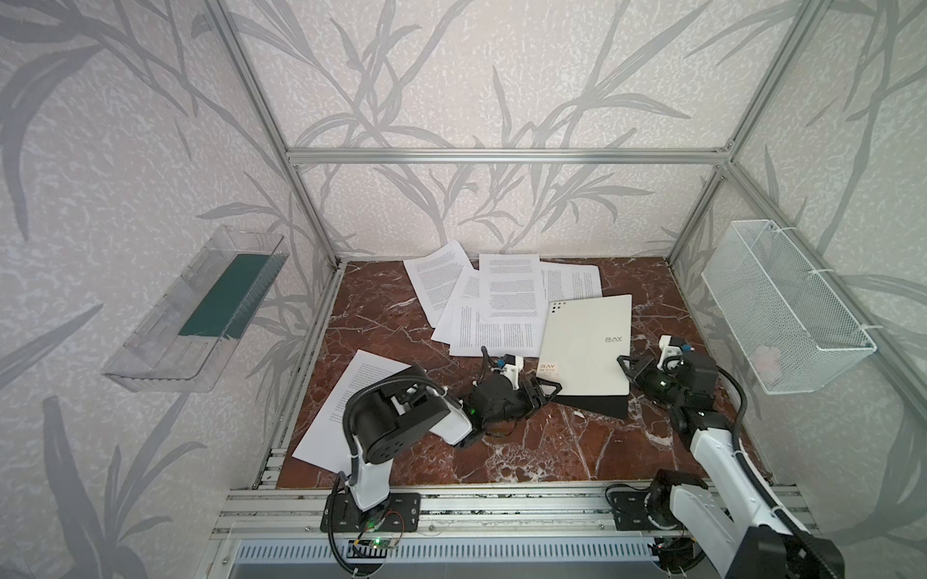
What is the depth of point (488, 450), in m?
0.841
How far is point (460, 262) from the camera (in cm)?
121.8
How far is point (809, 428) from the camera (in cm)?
75.9
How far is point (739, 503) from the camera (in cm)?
47.4
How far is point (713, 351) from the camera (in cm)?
106.7
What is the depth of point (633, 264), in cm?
123.8
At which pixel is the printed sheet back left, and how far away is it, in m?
(435, 270), 1.215 m
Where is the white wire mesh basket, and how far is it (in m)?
(788, 335), 0.789 m
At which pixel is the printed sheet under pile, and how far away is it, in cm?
(464, 286), 115.9 cm
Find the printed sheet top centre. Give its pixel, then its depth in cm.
(509, 285), 116.3 cm
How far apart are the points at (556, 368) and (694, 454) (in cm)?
38.4
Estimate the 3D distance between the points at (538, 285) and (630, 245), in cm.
38.0
